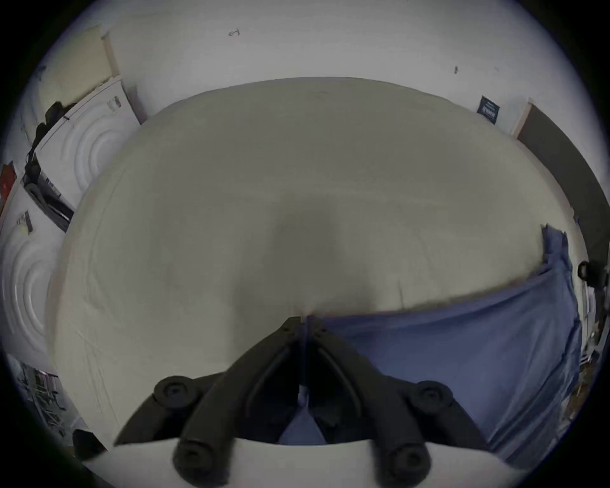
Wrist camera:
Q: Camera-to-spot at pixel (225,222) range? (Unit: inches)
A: about 6.1 in
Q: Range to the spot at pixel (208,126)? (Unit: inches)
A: about 11.1 in
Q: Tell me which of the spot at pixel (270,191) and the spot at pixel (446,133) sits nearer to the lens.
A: the spot at pixel (270,191)
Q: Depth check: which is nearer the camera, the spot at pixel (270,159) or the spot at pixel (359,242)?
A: the spot at pixel (359,242)
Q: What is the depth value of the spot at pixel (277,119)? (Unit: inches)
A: about 10.2 in
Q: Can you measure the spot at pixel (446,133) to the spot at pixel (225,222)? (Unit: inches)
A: about 16.9 in
